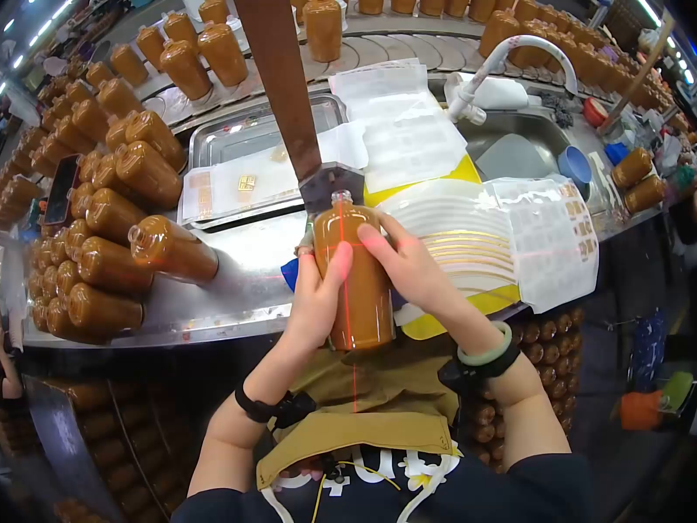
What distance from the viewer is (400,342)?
1.656ft

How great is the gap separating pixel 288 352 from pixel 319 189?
24.7 cm

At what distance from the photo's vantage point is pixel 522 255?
1.427ft

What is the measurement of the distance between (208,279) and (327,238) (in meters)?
0.270

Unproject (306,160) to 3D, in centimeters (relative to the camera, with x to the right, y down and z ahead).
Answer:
(-5.4, -13.1, 32.7)

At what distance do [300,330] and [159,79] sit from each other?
34.40 inches

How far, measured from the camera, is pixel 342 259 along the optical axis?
28.0 cm

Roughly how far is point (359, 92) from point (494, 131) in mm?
588

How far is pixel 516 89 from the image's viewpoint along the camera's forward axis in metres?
0.464

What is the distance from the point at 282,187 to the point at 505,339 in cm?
44.0

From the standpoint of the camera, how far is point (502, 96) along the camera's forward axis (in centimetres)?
46.8

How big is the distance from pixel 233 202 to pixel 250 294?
6.99 inches

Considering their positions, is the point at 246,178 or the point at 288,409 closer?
the point at 288,409

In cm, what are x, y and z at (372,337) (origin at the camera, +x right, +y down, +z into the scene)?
(2.8, 8.9, 30.6)

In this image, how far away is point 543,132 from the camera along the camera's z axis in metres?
0.714

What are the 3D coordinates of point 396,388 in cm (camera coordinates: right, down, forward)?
(8.1, 20.9, 40.2)

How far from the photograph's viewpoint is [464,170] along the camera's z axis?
0.473 meters

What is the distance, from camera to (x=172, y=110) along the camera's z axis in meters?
0.505

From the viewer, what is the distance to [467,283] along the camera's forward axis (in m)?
0.423
